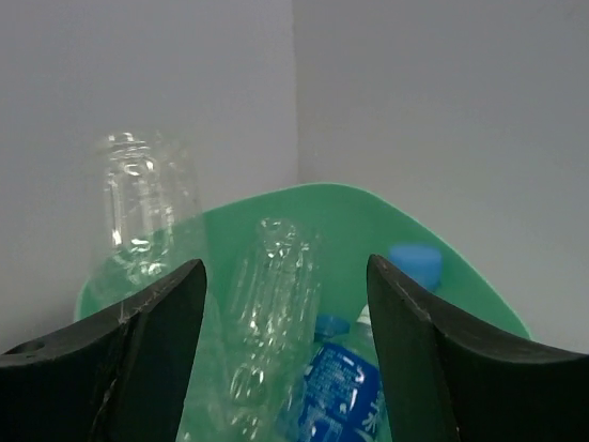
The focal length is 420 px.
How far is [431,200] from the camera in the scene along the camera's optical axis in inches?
20.64

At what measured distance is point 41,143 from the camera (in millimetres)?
437

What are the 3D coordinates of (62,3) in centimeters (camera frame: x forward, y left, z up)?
(39.2, 21.8, 20.4)

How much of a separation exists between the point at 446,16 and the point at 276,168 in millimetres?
339

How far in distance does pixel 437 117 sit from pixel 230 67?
0.26 metres

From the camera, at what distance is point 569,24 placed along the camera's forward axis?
0.33 meters

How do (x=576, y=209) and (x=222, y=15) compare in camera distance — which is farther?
(x=222, y=15)

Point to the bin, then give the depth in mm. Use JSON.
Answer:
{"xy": [476, 278], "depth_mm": 241}

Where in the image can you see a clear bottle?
(268, 306)

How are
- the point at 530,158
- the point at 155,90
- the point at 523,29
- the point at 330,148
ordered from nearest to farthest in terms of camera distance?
the point at 523,29
the point at 530,158
the point at 155,90
the point at 330,148

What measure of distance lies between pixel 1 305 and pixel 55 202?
0.14 meters

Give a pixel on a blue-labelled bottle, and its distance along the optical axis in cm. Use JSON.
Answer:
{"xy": [342, 392], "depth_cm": 26.1}

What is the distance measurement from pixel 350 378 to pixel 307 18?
46.9 cm

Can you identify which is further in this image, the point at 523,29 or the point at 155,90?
the point at 155,90

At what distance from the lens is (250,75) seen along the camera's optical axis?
22.10 inches

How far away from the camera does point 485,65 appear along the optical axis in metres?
0.40

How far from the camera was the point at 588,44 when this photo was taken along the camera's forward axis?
0.33 m

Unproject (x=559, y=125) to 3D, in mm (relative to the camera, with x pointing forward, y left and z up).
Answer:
(369, -237, 85)

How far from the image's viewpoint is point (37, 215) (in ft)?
1.53

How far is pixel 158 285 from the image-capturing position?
0.384ft
